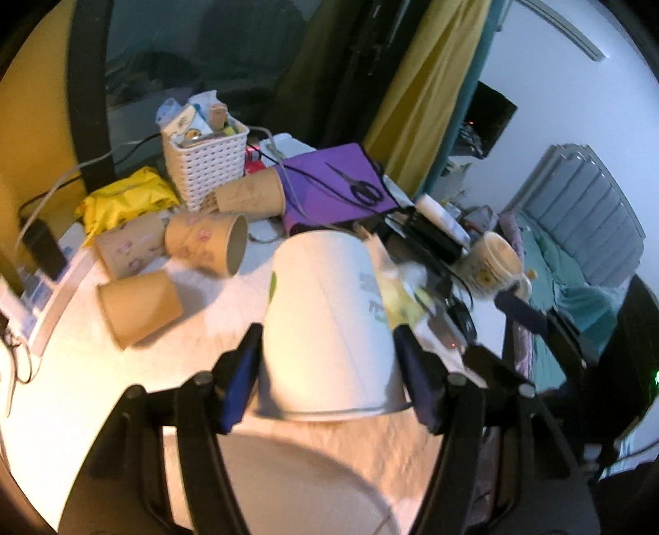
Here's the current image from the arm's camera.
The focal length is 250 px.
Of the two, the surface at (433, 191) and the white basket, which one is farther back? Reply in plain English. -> In terms of distance to the camera, between the surface at (433, 191) and the white basket the larger belongs to the surface at (433, 191).
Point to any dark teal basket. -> The camera can't see the dark teal basket from here.
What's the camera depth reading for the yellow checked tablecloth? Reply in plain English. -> I can't spot any yellow checked tablecloth.
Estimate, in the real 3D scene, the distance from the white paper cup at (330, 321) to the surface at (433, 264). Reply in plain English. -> The Euclidean distance from the white paper cup at (330, 321) to the surface at (433, 264) measures 34.4cm.
